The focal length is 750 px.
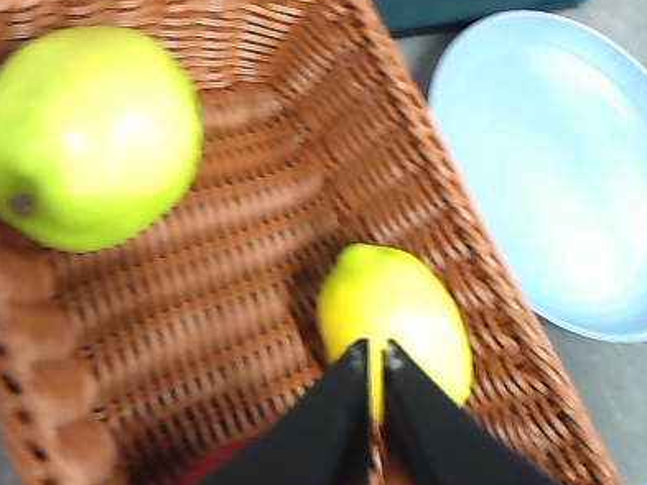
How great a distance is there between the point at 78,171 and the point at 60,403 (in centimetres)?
7.4

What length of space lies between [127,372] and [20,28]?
13.4 cm

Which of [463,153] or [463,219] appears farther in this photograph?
[463,153]

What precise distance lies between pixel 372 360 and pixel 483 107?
31.8 centimetres

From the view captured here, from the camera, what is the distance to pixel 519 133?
433mm

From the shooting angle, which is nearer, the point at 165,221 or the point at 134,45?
the point at 134,45

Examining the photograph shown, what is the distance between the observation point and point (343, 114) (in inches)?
13.62

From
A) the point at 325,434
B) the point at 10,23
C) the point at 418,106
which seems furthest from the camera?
the point at 418,106

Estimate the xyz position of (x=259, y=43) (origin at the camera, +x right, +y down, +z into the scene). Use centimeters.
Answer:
(-3.0, -9.3, 34.8)

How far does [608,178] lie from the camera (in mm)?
451

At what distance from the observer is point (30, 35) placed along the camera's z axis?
28.7cm

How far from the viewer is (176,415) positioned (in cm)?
29.4

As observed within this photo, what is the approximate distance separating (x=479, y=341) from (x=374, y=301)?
0.208ft

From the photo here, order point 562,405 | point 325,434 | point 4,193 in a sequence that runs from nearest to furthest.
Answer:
point 325,434 < point 4,193 < point 562,405

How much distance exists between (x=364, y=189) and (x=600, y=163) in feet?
0.618

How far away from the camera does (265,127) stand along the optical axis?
356mm

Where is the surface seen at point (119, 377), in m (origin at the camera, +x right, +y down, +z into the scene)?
(-0.076, 0.050, 0.289)

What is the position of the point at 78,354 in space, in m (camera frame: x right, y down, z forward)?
(-0.090, 0.041, 0.285)

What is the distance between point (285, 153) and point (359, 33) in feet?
0.215

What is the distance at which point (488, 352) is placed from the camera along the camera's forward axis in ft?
1.032

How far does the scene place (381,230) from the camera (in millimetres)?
340

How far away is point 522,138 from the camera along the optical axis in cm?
43.2
